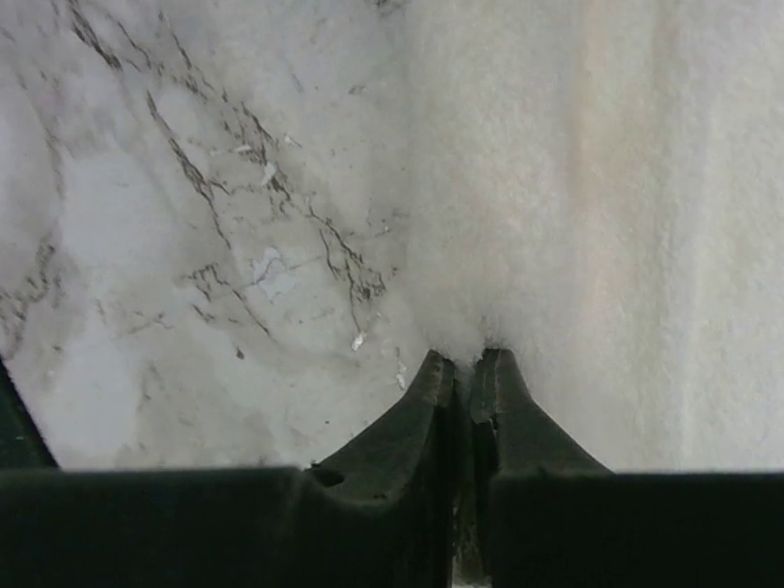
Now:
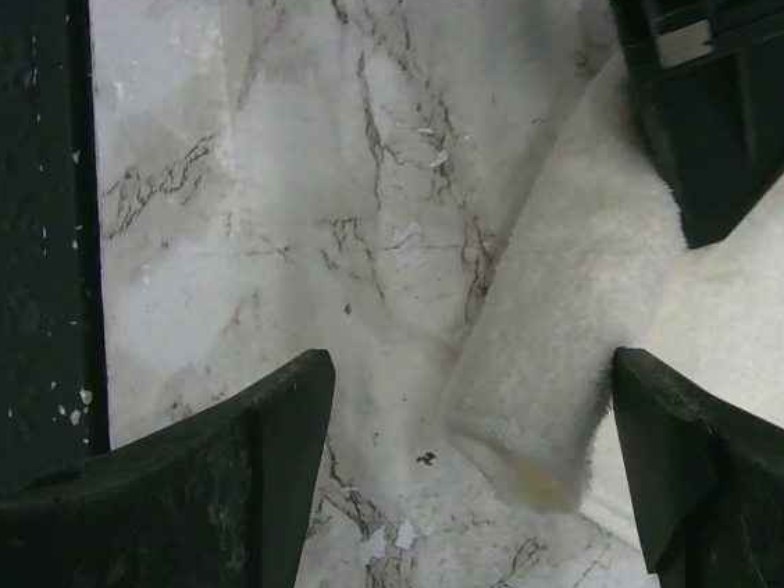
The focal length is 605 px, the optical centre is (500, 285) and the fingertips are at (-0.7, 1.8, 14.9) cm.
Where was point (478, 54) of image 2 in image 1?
[264, 41]
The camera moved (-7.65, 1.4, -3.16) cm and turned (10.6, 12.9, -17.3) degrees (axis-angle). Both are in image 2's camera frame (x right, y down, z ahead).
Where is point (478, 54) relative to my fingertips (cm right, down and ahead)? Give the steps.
Match in image 1: (264, 41)
Lens distortion: small
With the camera's turn undone = (264, 41) rotated by (-10.6, -12.9, 17.3) degrees = (189, 64)
Shift in x = 189 − 478 = -289 px
Pixels from centre = 189 − 500 = -311 px
Depth = (focal length × move right − pixels from centre × move ahead) ÷ shift = (605 × (-7.65) − (-311) × (-3.16)) ÷ (-289) = (-4628.25 − 982.76) ÷ (-289) = -5611.01 ÷ (-289) = 19.4 cm
Right of the camera = (x − centre x) × depth ÷ focal length = (478 − 500) × 19.4 ÷ 605 = -0.7 cm
Down from the camera = (y − centre y) × depth ÷ focal length = (54 − 285) × 19.4 ÷ 605 = -7.4 cm
From the fingertips = (right, down, depth) − fingertips = (-0.7, -7.4, 19.4) − (-0.7, 1.8, 14.9) = (0.0, -9.2, 4.5) cm
Is that point where the fingertips would close? no
